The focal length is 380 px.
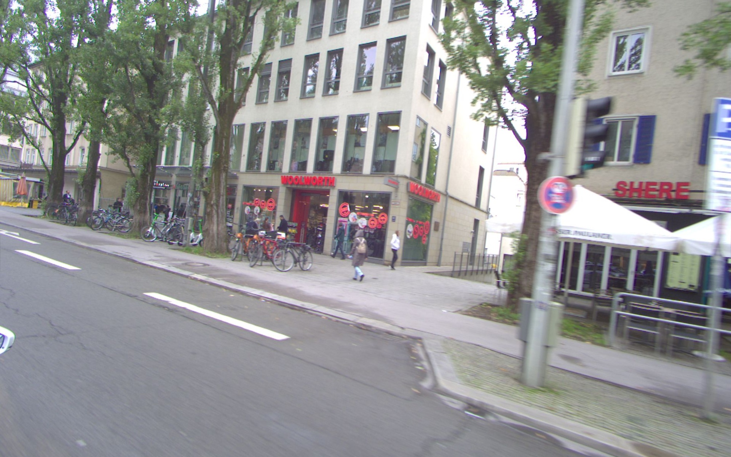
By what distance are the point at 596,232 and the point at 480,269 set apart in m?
16.9

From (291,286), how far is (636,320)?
25.3ft

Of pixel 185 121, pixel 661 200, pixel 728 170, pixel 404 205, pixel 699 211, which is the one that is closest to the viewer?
pixel 728 170

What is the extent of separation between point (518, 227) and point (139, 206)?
1699 centimetres

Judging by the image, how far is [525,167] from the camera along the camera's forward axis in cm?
897

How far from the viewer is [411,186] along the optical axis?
60.1 feet

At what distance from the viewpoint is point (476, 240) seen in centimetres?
2921

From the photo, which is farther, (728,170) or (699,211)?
(699,211)

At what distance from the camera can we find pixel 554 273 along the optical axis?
433 centimetres

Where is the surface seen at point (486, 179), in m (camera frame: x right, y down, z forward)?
(9.45, -4.51, 29.73)

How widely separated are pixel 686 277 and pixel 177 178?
1174 inches

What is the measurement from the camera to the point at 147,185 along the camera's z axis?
17920mm

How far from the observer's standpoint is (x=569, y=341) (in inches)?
275

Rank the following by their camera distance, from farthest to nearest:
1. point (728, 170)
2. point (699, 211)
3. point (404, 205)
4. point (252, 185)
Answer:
1. point (252, 185)
2. point (404, 205)
3. point (699, 211)
4. point (728, 170)

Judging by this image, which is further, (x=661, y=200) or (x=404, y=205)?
(x=404, y=205)

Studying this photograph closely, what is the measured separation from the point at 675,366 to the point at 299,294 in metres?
7.04

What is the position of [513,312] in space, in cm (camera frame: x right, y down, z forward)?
(337, 165, 868)

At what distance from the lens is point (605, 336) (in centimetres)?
782

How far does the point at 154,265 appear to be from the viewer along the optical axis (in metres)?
10.6

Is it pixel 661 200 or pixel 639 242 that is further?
pixel 661 200

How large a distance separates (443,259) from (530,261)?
49.2ft

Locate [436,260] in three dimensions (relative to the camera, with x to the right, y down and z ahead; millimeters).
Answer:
(4119, 1260, 22389)

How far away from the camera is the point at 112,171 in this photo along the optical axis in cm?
3566
